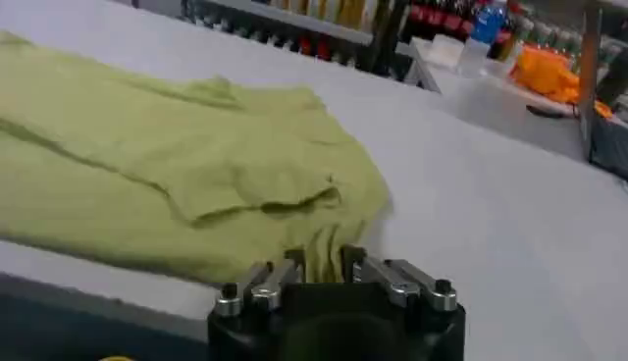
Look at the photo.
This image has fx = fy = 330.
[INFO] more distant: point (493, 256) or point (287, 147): point (287, 147)
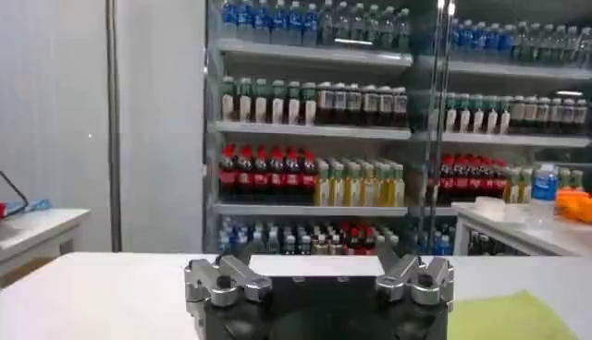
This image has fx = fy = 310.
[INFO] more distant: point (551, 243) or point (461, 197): point (461, 197)
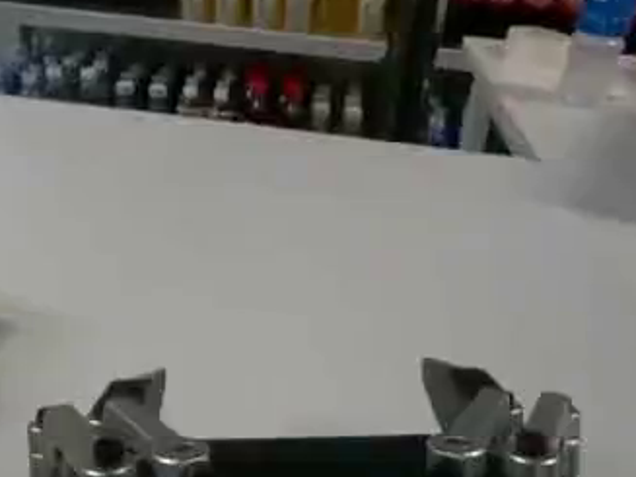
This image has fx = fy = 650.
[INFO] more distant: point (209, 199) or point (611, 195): point (611, 195)
